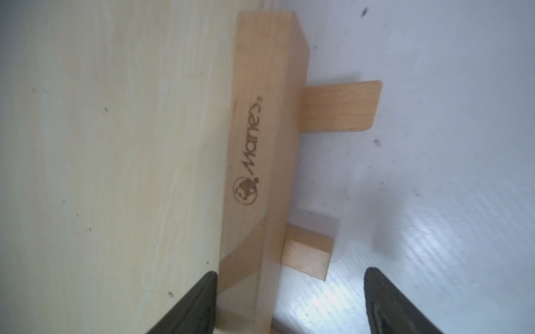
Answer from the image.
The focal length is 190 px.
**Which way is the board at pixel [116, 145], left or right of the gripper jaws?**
Easy: left.

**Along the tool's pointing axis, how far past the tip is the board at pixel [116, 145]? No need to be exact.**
Roughly 3 in ahead of the tips.

